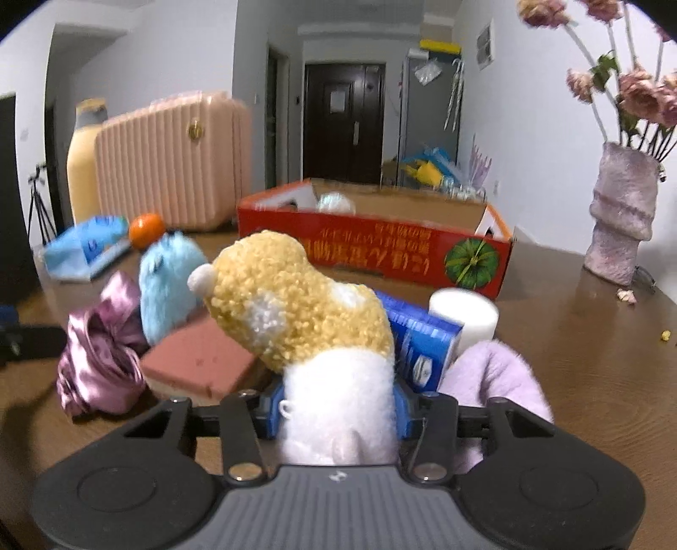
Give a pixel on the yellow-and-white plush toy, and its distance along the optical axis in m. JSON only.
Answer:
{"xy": [305, 313], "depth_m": 0.126}

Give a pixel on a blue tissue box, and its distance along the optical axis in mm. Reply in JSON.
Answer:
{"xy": [423, 343], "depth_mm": 173}

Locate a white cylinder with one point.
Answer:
(463, 313)

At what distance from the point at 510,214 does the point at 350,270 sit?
1437mm

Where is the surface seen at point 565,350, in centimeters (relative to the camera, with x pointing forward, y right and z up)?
(24.2, 21.6, -4.2)

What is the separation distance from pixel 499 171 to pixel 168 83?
2907 millimetres

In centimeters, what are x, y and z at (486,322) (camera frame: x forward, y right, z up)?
(22.6, 11.4, -1.3)

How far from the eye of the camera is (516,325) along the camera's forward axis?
0.279 metres

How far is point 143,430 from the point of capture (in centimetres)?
6.8

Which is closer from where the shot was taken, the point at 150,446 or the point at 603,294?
the point at 150,446

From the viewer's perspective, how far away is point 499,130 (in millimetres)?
1495

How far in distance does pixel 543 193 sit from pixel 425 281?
1122 millimetres

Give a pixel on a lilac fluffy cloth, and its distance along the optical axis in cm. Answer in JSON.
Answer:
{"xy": [495, 377], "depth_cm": 14.3}

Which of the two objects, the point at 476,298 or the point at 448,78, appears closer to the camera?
the point at 476,298

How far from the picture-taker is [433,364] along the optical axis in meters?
0.173

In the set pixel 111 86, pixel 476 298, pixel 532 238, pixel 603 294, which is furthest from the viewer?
pixel 111 86

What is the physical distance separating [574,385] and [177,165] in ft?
1.948

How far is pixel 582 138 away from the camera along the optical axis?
705 millimetres

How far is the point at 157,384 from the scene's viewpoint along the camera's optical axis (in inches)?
6.67

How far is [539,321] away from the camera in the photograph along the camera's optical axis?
0.287 metres

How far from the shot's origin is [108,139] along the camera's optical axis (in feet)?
1.327
